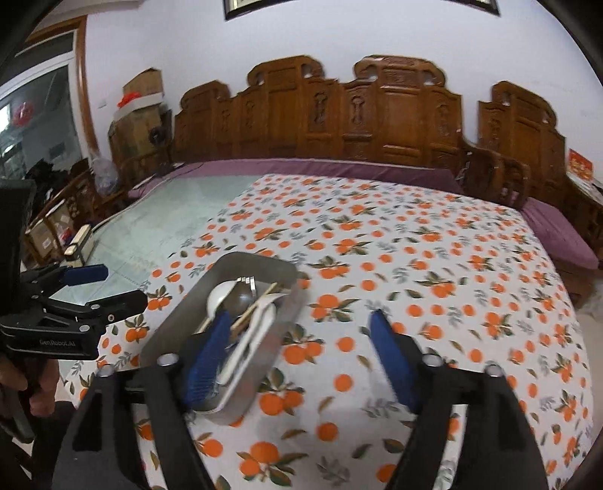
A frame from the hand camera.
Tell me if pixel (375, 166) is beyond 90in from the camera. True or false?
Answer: False
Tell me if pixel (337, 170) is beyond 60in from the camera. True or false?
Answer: False
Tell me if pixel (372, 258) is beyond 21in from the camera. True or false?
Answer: False
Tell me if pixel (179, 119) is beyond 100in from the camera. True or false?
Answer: False
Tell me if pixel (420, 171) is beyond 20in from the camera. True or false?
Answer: True
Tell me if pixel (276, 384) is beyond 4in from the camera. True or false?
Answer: True
